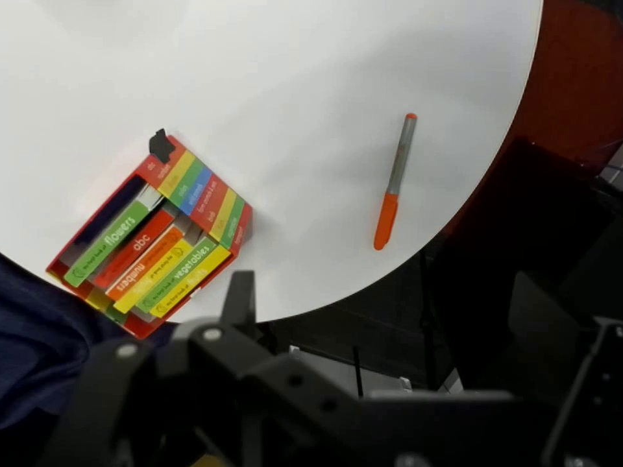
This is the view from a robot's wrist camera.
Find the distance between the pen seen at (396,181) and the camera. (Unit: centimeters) 45.4 cm
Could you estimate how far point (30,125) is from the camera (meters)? 0.439 m
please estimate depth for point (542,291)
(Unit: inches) 5.7 in
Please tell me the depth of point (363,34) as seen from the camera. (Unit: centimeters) 39.8 cm
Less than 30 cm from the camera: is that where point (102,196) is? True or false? False
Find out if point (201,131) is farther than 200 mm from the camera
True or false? True
